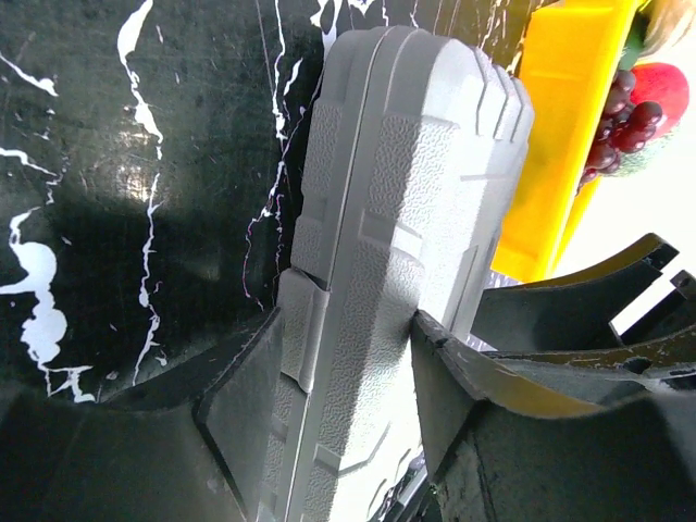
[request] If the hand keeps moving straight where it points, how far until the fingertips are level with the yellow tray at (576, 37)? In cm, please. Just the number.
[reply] 20.9
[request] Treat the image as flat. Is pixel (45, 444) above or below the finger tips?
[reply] below
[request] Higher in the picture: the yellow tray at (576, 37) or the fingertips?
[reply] the yellow tray at (576, 37)
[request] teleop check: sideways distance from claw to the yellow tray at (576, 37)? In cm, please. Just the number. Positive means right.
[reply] +14.9
